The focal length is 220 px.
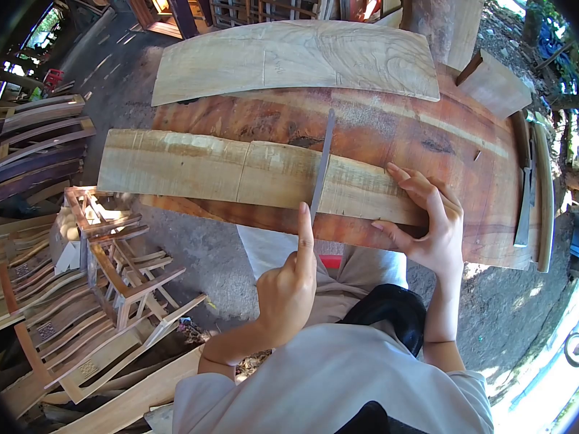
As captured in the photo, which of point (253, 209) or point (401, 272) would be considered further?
point (401, 272)

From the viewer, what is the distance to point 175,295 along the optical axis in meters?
1.293

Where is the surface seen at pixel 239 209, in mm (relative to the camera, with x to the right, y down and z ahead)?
(-69, -10, 301)

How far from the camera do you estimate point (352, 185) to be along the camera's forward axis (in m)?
0.254

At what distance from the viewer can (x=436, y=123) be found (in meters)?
0.253

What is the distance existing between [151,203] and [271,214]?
0.714 feet

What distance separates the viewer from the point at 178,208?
1.048 ft

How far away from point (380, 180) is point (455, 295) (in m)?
0.212

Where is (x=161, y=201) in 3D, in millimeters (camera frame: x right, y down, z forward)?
(-213, -27, 325)

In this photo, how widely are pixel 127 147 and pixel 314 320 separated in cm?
48.8

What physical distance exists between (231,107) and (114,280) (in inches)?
33.07

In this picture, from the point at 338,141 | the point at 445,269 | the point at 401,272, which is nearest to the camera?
the point at 445,269

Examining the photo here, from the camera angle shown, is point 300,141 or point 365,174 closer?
point 365,174

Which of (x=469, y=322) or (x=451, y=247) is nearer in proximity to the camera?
(x=451, y=247)

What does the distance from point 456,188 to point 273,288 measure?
286mm

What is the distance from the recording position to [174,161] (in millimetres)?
293

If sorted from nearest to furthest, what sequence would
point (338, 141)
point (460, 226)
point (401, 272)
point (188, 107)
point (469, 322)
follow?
point (460, 226) → point (338, 141) → point (188, 107) → point (401, 272) → point (469, 322)

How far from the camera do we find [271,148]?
0.269 metres

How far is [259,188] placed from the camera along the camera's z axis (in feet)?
0.898

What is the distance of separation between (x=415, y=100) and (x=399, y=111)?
38mm

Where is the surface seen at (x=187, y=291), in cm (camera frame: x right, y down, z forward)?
(-66.8, 48.9, 128.7)

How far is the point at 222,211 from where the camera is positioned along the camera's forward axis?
0.306 m

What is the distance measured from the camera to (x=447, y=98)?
248mm
